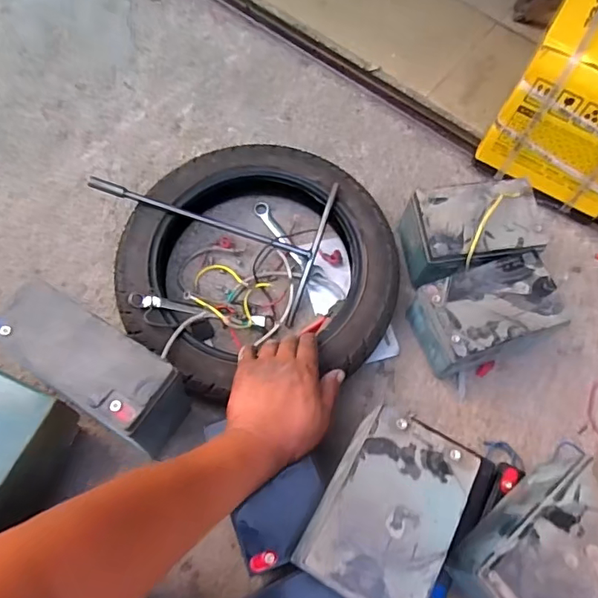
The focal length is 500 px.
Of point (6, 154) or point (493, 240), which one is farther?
point (6, 154)

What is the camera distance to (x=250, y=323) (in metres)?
0.635

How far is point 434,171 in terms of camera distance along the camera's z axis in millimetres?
764

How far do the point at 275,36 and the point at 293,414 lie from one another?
0.679 m

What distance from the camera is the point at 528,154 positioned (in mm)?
686

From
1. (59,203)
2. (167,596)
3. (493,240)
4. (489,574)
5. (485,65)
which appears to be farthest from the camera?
(485,65)

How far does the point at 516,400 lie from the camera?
0.646m

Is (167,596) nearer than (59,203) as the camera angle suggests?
Yes

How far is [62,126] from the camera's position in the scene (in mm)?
778

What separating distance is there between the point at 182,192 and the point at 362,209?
0.241 m

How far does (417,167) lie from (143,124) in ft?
1.420

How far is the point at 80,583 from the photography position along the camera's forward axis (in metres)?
0.253

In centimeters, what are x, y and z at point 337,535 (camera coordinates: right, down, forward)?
(3.0, 18.7, 39.5)

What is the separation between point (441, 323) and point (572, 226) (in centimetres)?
30.9

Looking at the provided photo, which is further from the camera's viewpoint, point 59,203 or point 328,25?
point 328,25

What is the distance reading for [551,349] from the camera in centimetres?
66.7

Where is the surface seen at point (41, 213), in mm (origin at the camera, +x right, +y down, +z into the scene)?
(-372, -123, 710)

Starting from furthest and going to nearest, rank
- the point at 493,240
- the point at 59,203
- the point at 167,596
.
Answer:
the point at 59,203 > the point at 493,240 > the point at 167,596

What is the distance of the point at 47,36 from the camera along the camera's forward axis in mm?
842

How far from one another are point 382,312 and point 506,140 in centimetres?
30.7

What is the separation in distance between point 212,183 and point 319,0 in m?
0.495

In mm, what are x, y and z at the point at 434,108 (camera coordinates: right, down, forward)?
(217, -306, 811)

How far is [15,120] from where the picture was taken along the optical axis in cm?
77.6
